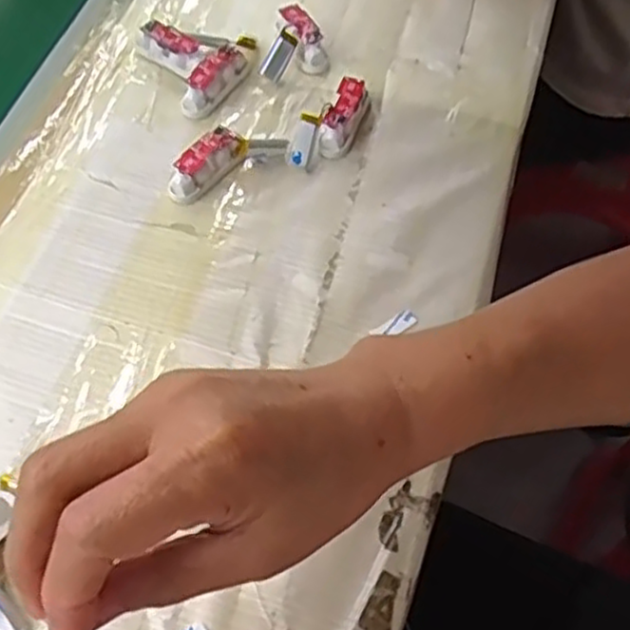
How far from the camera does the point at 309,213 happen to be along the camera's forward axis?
0.470 m

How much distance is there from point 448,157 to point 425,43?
11.1cm

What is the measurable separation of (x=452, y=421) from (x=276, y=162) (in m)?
0.268

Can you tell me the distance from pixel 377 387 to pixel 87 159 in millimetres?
315

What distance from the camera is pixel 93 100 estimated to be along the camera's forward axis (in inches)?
20.69

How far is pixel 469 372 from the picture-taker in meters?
0.277

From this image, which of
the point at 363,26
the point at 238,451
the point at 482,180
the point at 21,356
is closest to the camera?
the point at 238,451

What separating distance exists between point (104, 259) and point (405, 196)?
190 mm

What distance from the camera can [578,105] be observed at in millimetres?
810

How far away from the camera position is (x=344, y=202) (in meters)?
0.475

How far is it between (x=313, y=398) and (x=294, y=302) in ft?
0.624

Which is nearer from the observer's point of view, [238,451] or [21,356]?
[238,451]

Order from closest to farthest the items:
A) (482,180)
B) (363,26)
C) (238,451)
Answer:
1. (238,451)
2. (482,180)
3. (363,26)

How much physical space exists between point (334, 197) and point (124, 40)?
8.38 inches

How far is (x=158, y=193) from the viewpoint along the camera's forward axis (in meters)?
0.481

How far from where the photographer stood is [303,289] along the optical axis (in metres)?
0.437

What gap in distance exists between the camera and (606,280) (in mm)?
314

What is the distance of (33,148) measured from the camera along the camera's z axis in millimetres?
503

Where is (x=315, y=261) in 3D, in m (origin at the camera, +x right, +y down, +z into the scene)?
(0.000, -0.031, 0.448)

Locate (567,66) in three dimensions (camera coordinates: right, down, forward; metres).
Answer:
(0.257, -0.251, 0.786)

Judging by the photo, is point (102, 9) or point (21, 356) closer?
point (21, 356)

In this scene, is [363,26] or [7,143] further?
[363,26]

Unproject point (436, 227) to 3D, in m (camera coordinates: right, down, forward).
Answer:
(0.074, -0.053, 0.459)
